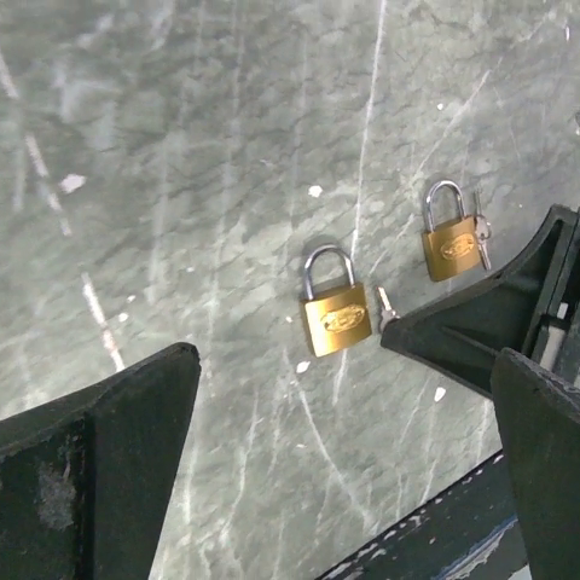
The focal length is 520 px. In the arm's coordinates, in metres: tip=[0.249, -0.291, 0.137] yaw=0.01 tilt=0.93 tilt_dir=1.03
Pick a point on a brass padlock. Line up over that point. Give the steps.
Brass padlock: pixel (335, 313)
Spot straight below the gripper: (203, 298)
Gap right in the image ≈ 0.066 m
Gap up in the image ≈ -0.011 m
Image right, in the arm's axes = (cos(yaw), sin(yaw)) = (cos(0.01), sin(0.01)) = (1.000, 0.010)
Image up, in the arm's axes = (-sin(yaw), cos(yaw)) = (-0.010, 1.000)
Move = gap right × image right + gap up × image up = 0.066 × (1.000, 0.010) + (-0.011) × (-0.010, 1.000) = (0.066, -0.010) m
New position = tip + move = (0.249, -0.291) + (0.066, -0.010) = (0.315, -0.301) m
Distance to move = √(0.066² + (-0.010)²) = 0.067 m
Already lined up (within 0.02 m)? 0.067 ≥ 0.02, so no
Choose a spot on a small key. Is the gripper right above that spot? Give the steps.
Small key: pixel (389, 314)
Spot straight below the gripper: (203, 298)
Gap right in the image ≈ 0.111 m
Gap up in the image ≈ -0.017 m
Image right, in the arm's axes = (cos(yaw), sin(yaw)) = (cos(0.01), sin(0.01)) = (1.000, 0.010)
Image up, in the arm's axes = (-sin(yaw), cos(yaw)) = (-0.010, 1.000)
Move = gap right × image right + gap up × image up = 0.111 × (1.000, 0.010) + (-0.017) × (-0.010, 1.000) = (0.111, -0.016) m
New position = tip + move = (0.249, -0.291) + (0.111, -0.016) = (0.360, -0.307) m
Distance to move = √(0.111² + (-0.016)²) = 0.112 m
Lined up (within 0.02 m)? 0.112 ≥ 0.02, so no
